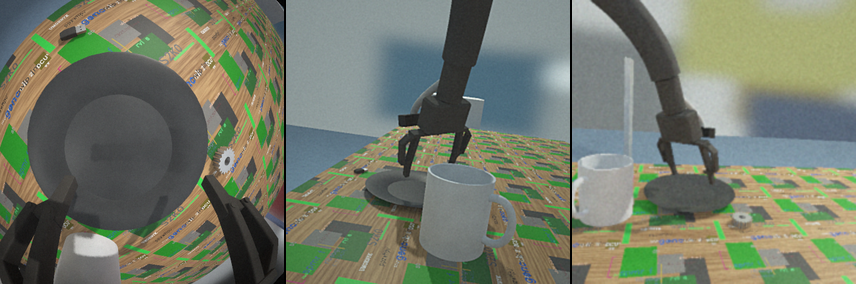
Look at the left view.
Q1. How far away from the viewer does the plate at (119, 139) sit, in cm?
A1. Roughly 12 centimetres from the viewpoint.

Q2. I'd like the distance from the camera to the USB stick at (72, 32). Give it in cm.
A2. That's 9 centimetres.

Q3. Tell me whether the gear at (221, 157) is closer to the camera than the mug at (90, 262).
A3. no

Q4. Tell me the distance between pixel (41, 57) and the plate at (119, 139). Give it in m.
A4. Roughly 0.14 metres in a straight line.

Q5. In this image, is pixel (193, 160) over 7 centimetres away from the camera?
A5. yes

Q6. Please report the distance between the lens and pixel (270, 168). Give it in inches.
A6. Estimated at 9 inches.

